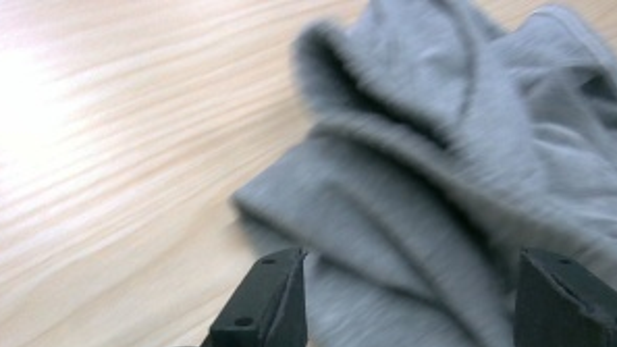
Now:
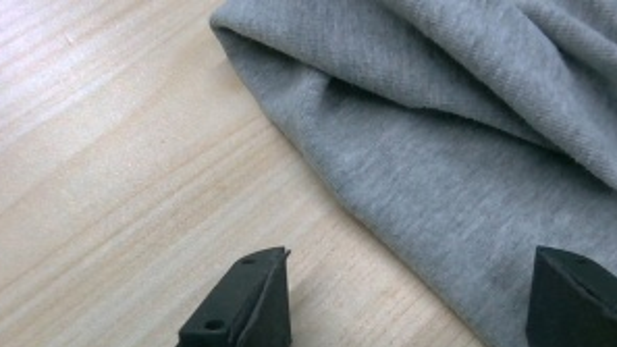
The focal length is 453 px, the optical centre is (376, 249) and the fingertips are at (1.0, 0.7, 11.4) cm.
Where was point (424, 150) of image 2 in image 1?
[388, 317]
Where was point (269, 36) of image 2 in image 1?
[278, 221]
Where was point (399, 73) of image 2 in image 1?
[375, 259]
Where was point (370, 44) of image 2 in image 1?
[355, 237]
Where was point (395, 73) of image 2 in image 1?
[372, 259]
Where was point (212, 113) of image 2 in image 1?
[222, 265]
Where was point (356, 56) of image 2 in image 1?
[343, 244]
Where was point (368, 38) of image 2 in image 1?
[354, 232]
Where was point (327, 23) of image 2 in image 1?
[324, 216]
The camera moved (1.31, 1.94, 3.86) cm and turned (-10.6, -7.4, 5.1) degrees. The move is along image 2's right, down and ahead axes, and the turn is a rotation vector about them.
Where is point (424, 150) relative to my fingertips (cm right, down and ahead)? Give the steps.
Match in image 1: (388, 317)
Lens distortion: small
With the camera's turn undone = (388, 317) rotated by (10.6, 7.4, -5.1) degrees = (449, 229)
Shift in y = 229 - 150 = 79 px
Pixels from centre = 229 - 249 = -20 px
Depth = (focal length * move down - pixels from centre * move ahead) / shift = (453 * 1.94 - (-20) * 3.86) / 79 = (878.82 - (-77.2)) / 79 = 956.02 / 79 = 12.1 cm
Right of the camera = (x - centre x) * depth / focal length = (424 - 376) * 12.1 / 453 = 1.3 cm
Down from the camera = (y - centre y) * depth / focal length = (150 - 249) * 12.1 / 453 = -2.6 cm
Offset = (right, down, depth) - fingertips = (1.3, -2.6, 12.1) - (1.0, 0.7, 11.4) = (0.3, -3.3, 0.7) cm
Between the fingers? no
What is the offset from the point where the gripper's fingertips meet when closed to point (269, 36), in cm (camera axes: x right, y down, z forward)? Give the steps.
Match in image 1: (278, 221)
Lens distortion: small
With the camera's turn undone = (278, 221) rotated by (10.6, 7.4, -5.1) degrees = (330, 143)
Shift in y = 143 - 36 = 107 px
Pixels from centre = 143 - 249 = -106 px
Depth = (focal length * move down - pixels from centre * move ahead) / shift = (453 * 1.94 - (-106) * 3.86) / 107 = (878.82 - (-409.16)) / 107 = 1287.98 / 107 = 12.0 cm
Right of the camera = (x - centre x) * depth / focal length = (269 - 376) * 12.0 / 453 = -2.8 cm
Down from the camera = (y - centre y) * depth / focal length = (36 - 249) * 12.0 / 453 = -5.6 cm
Offset = (right, down, depth) - fingertips = (-2.8, -5.6, 12.0) - (1.0, 0.7, 11.4) = (-3.8, -6.3, 0.6) cm
Between the fingers? no
